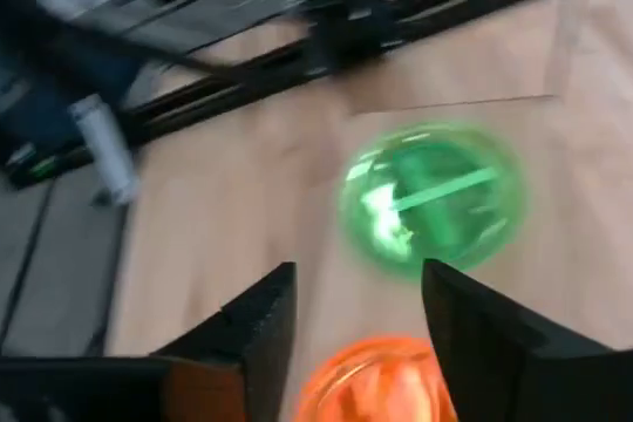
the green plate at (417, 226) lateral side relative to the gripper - right
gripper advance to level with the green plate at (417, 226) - 0.249 m
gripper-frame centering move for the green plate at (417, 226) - 0.079 m right; 0.090 m down
